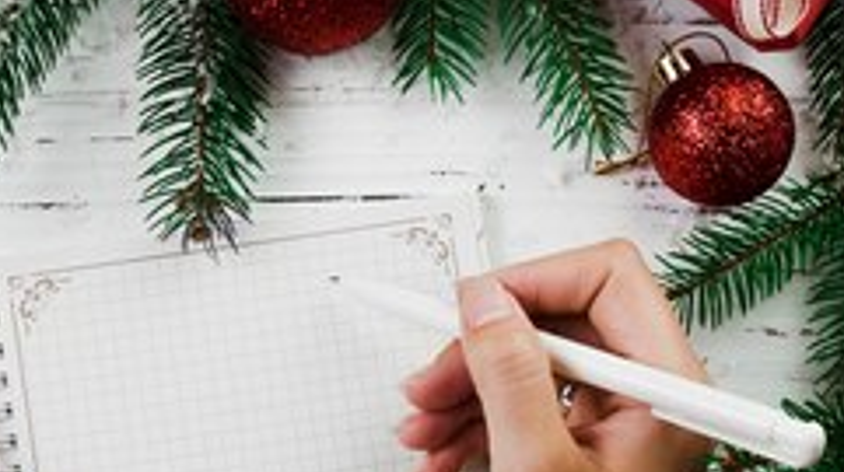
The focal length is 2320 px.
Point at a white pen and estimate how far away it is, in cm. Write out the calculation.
Pixel: (628, 382)
Opposite edges: (330, 277), (824, 449)
Span in pixels = √((824 − 330)² + (449 − 277)²) = 523 px
Physical span ≈ 12.7 cm
Distance = focal length × physical span / span in pixels = 2320 × 12.7 / 523 = 56.3 cm
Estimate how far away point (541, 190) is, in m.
0.680
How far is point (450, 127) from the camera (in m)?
0.681
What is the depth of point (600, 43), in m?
0.663
